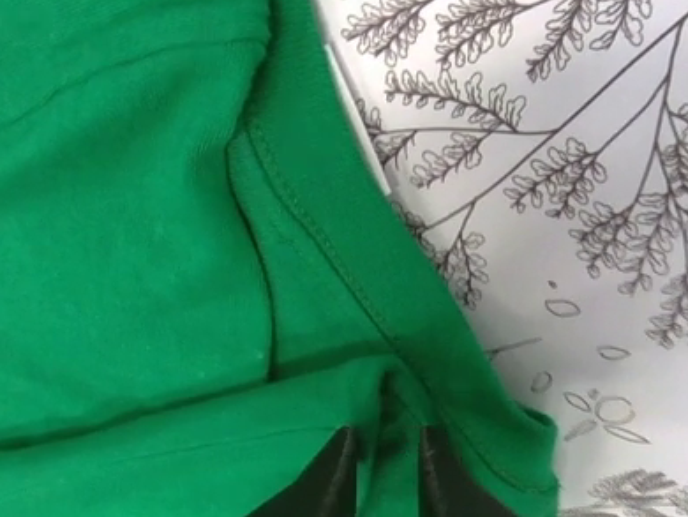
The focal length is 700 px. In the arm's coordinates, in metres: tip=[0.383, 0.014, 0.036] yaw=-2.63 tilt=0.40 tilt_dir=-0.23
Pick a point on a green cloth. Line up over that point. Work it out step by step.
Green cloth: at (127, 272)
Going straight down, the gripper lands at: (407, 395)
Offset right in the image: about -0.070 m
Offset up in the image: about 0.022 m
Image right, in the arm's axes = (cos(yaw), sin(yaw)) = (cos(-2.63), sin(-2.63)) = (-0.872, -0.490)
Image up, in the arm's axes = (-sin(yaw), cos(yaw)) = (0.490, -0.872)
Move = offset right * image right + offset up * image up = -0.070 * (-0.872, -0.490) + 0.022 * (0.490, -0.872) = (0.072, 0.015) m
New position = tip + move = (0.383, 0.014) + (0.072, 0.015) = (0.455, 0.029) m
Distance to move = sqrt(0.072^2 + 0.015^2) = 0.074 m
Lined up to begin with (within 0.02 m)? 0.074 >= 0.02, so no
